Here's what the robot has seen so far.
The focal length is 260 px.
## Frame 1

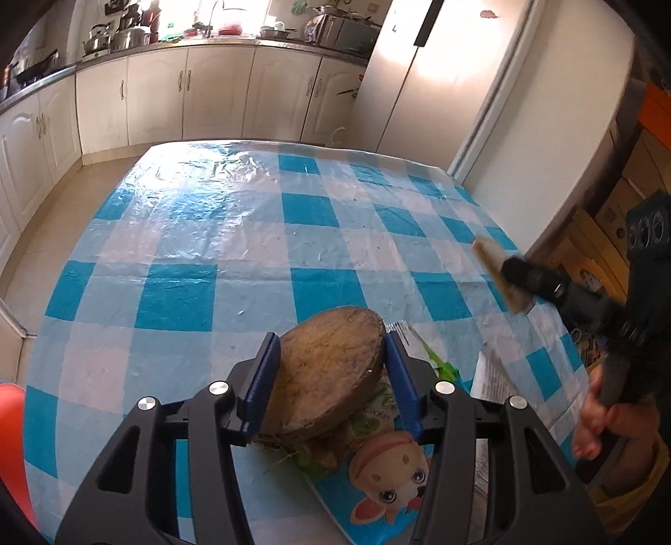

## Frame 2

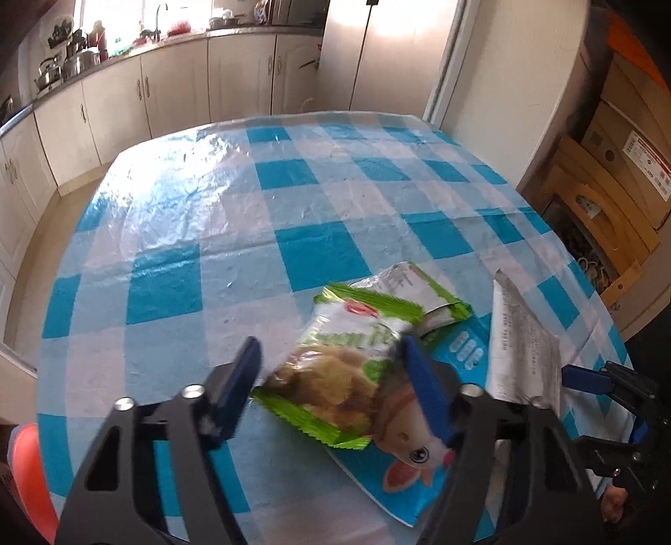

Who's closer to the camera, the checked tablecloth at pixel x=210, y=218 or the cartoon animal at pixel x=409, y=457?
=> the cartoon animal
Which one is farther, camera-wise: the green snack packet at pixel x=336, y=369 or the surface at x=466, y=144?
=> the surface at x=466, y=144
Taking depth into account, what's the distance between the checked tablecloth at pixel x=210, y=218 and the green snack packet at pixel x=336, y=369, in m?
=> 0.155m
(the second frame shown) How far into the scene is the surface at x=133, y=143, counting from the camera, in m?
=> 1.100m
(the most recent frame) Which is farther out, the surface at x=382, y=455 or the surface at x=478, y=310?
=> the surface at x=478, y=310
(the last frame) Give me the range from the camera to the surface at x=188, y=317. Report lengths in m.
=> 0.134m
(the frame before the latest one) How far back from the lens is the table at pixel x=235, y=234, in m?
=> 0.209m
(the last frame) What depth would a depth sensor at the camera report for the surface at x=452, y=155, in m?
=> 0.358m
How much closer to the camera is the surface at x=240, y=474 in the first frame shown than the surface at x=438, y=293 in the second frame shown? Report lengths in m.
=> 0.052m
